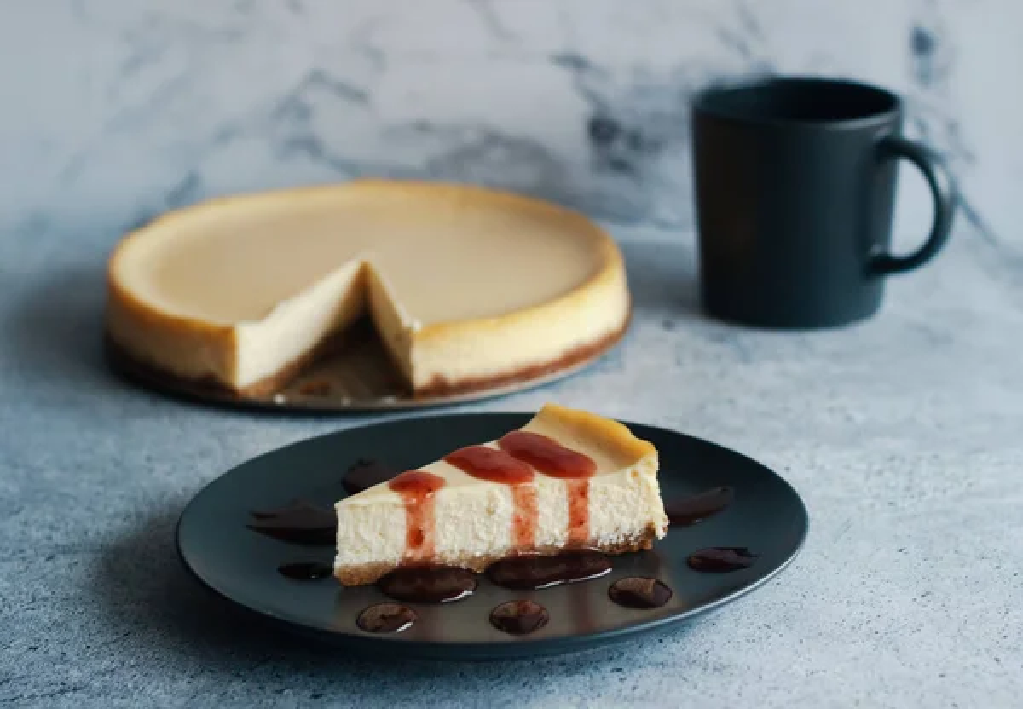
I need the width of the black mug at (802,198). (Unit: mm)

104

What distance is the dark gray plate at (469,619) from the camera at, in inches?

27.9

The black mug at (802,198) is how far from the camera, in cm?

93.3

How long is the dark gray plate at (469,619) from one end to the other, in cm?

19.9

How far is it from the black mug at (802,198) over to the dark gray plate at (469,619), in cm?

29.6

